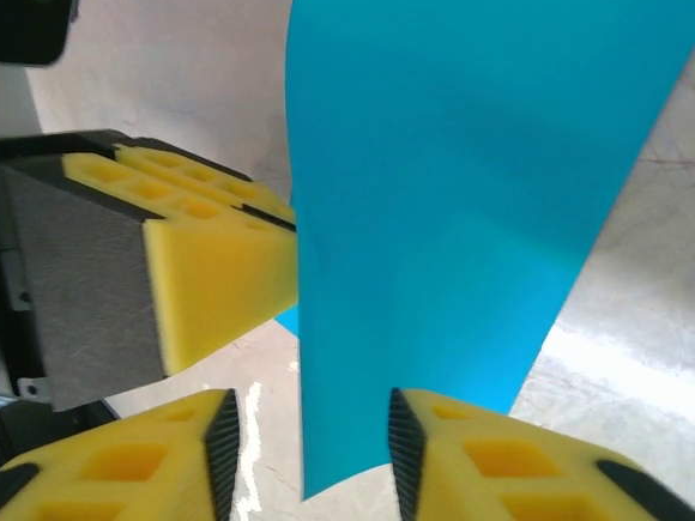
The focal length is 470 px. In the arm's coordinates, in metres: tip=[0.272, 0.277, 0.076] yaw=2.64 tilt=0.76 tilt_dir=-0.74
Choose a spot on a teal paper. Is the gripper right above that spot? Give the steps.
Teal paper: pixel (477, 89)
Where the gripper would land: (463, 305)
Gap right in the picture ≈ -0.001 m
Gap up in the picture ≈ 0.061 m
Picture right, in the arm's axes = (cos(yaw), sin(yaw)) = (cos(2.64), sin(2.64)) = (-0.877, 0.481)
Picture up, in the arm's axes = (-sin(yaw), cos(yaw)) = (-0.481, -0.877)
Move = gap right × picture right + gap up × picture up = -0.001 × (-0.877, 0.481) + 0.061 × (-0.481, -0.877) = (-0.028, -0.054) m
Target = tip + move = (0.272, 0.277) + (-0.028, -0.054) = (0.244, 0.223) m
Distance to move = √((-0.028)² + (-0.054)²) = 0.061 m
Lined up (within 0.02 m)? 0.061 ≥ 0.02, so no
